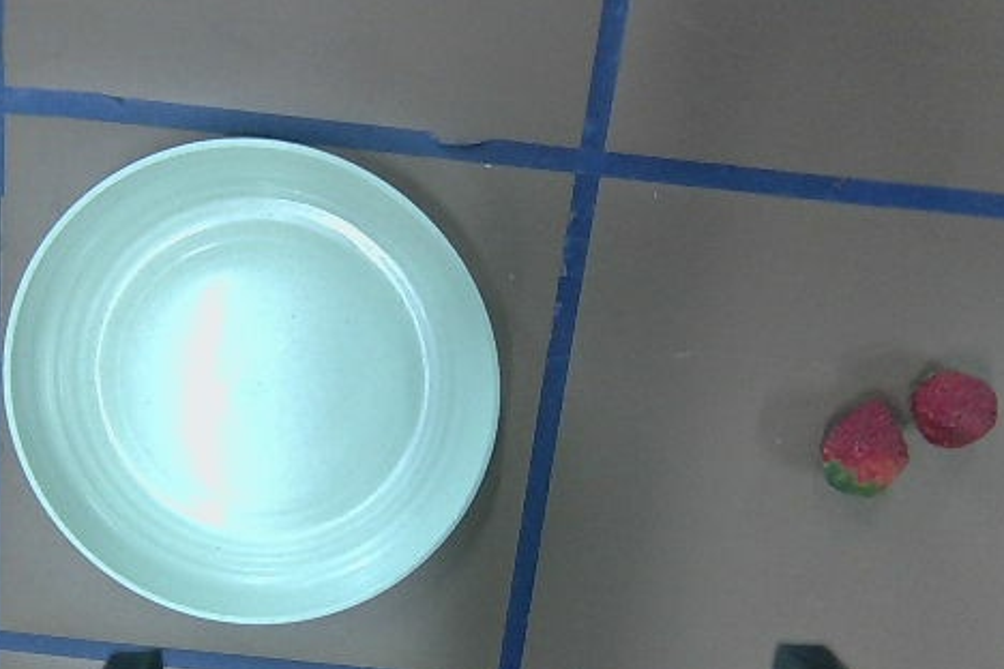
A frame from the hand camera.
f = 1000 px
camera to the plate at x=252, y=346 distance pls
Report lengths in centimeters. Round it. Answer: About 41 centimeters.
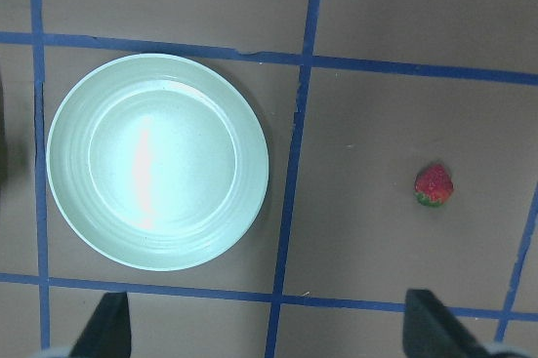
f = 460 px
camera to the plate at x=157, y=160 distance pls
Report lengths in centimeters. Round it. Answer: About 42 centimeters.
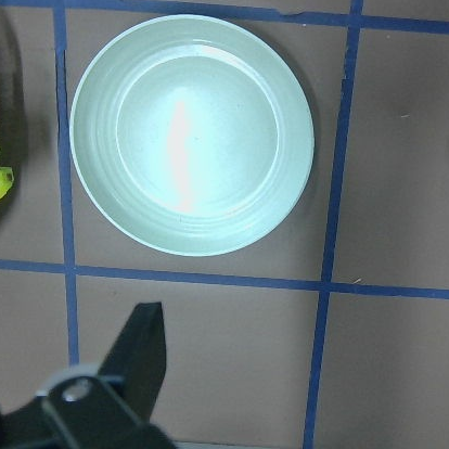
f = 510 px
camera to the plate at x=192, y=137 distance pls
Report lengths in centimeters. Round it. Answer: About 43 centimeters.
